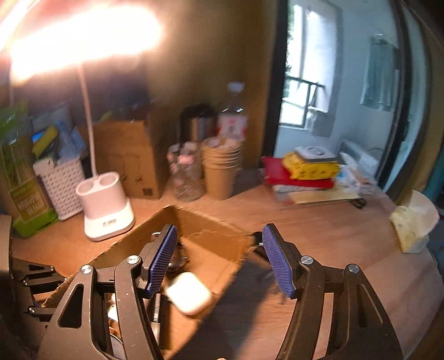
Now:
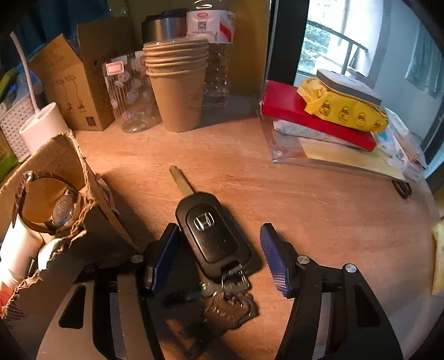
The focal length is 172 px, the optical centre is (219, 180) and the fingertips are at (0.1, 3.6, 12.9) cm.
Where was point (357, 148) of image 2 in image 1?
[323, 189]
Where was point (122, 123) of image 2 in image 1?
[180, 195]
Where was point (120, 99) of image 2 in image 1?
[185, 180]
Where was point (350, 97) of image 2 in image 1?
[315, 163]
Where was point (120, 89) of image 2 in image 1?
[188, 174]
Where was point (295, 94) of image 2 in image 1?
[283, 165]
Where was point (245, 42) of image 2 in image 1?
[251, 134]
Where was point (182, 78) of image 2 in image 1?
[230, 170]
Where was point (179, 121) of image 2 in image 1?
[223, 193]
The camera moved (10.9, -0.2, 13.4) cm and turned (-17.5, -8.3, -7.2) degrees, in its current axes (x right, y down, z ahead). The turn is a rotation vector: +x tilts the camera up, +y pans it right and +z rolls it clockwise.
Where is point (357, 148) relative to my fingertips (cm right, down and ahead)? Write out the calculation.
In image 1: (323, 189)
Lens distortion: too large to triangulate
Estimated depth ≈ 18.6 cm
Right of the camera ≈ 20.1 cm
Down from the camera ≈ -4.7 cm
Offset = (right, down, depth) − fingertips = (20.1, -4.7, 18.6) − (0.1, 3.6, 12.9) = (20.0, -8.3, 5.7) cm
If I closed now, would that point be between the fingertips? no
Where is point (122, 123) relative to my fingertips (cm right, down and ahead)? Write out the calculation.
In image 1: (180, 195)
Lens distortion: too large to triangulate
Estimated depth ≈ 19.5 cm
Right of the camera ≈ -13.0 cm
Down from the camera ≈ -7.7 cm
Offset = (right, down, depth) − fingertips = (-13.0, -7.7, 19.5) − (0.1, 3.6, 12.9) = (-13.1, -11.3, 6.6) cm
If I closed now, would that point be between the fingertips? no
